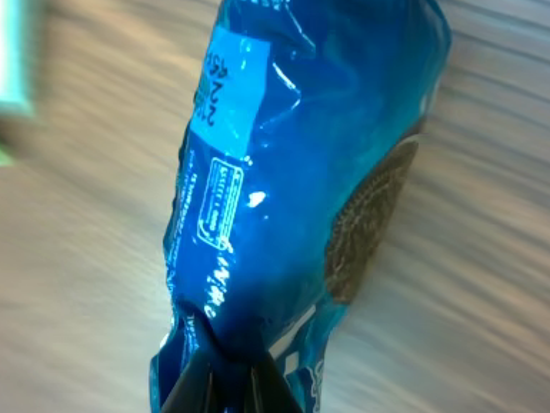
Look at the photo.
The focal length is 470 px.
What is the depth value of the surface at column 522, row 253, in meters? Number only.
0.154
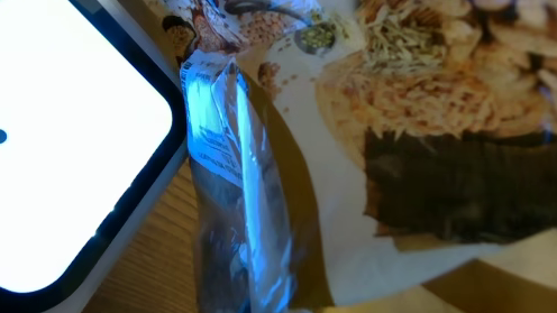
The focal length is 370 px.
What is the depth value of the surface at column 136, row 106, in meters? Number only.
0.127
